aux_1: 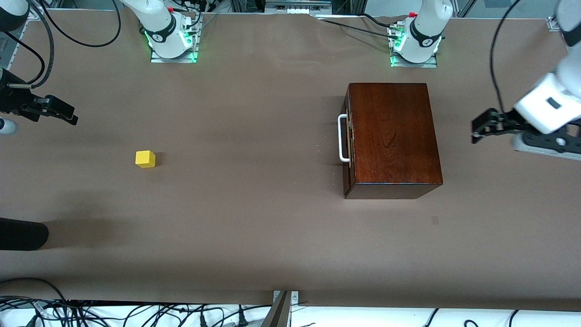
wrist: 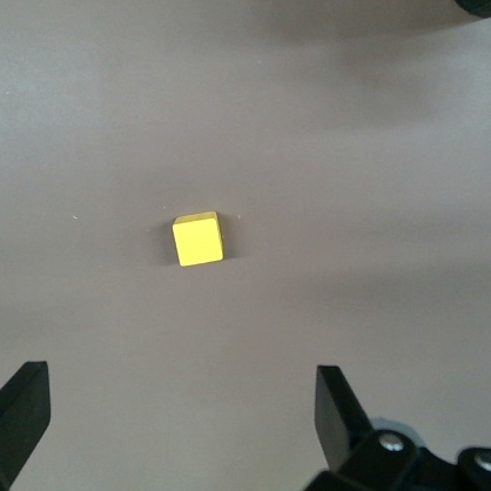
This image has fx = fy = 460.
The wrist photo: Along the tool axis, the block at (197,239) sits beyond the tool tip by 0.347 m.
